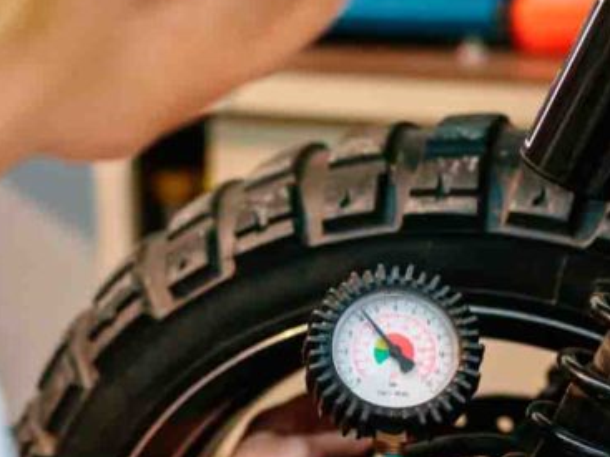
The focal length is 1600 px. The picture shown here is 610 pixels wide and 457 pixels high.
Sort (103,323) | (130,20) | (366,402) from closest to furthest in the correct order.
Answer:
(130,20) → (366,402) → (103,323)

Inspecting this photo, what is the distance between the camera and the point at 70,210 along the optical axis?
1.92 metres

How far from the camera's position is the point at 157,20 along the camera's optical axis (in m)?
0.49

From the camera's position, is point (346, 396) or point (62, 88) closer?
point (62, 88)

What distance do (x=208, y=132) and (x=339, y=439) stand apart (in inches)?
35.0

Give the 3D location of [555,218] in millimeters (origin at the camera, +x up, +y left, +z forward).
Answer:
(4, -116, 757)

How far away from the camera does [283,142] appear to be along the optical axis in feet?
5.34

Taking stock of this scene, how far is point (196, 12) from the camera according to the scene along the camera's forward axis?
1.63ft

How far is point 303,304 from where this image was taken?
785 millimetres

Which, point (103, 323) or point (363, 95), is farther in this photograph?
point (363, 95)

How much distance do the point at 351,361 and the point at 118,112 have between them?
8.5 inches

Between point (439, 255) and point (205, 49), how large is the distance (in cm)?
28

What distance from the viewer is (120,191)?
1.75 m

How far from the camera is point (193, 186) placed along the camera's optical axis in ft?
5.88

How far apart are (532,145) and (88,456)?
0.30 m

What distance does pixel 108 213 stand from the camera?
1.76 metres

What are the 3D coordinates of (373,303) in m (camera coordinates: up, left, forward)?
(-0.03, -0.03, 0.70)

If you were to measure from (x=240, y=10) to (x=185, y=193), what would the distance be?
128 centimetres

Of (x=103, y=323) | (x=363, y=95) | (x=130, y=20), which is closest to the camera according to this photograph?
(x=130, y=20)

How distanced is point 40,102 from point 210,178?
1.23m

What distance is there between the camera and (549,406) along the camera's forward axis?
2.33ft

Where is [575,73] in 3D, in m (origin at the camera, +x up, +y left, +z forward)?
(0.06, -0.10, 0.64)

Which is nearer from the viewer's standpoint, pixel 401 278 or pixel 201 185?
pixel 401 278
